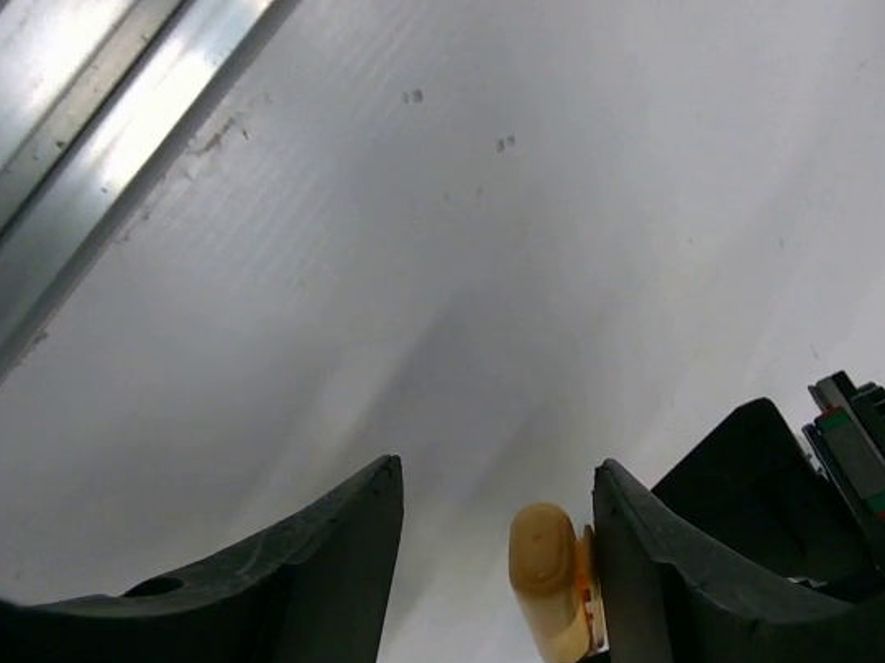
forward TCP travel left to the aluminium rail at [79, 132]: 0.083 meters
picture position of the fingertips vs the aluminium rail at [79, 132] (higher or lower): lower
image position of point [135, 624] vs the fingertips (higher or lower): lower
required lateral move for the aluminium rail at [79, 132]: left
